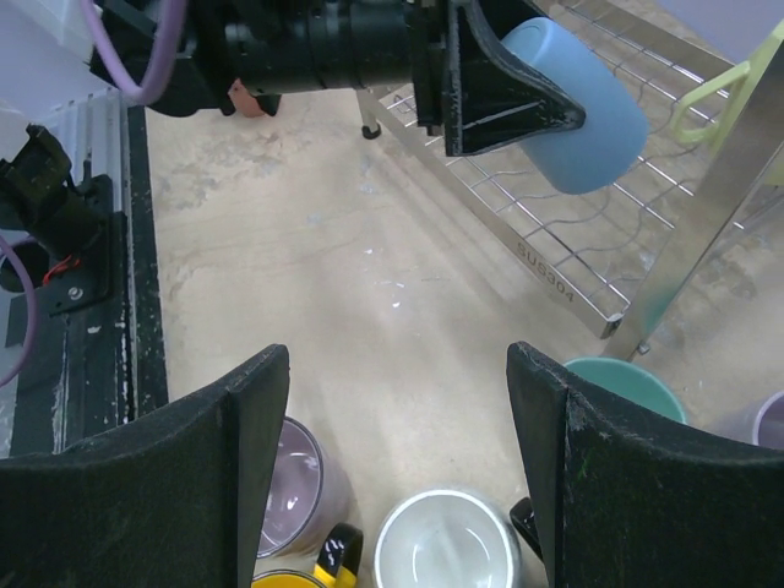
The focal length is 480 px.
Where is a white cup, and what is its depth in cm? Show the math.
Pixel: (445, 539)
Endpoints: (379, 538), (516, 538)
Size in pixels = 516 - 379 = 137 px
Actual size ~ 7.9 cm
Distance = focal length * actual size / size in pixels = 480 * 7.9 / 137 = 27.7 cm
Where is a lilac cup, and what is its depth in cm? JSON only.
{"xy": [320, 499], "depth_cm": 30.0}
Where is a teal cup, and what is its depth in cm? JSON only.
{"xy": [625, 379], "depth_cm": 33.8}
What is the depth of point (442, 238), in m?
0.490
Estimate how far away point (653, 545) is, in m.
0.066
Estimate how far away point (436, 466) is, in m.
0.379
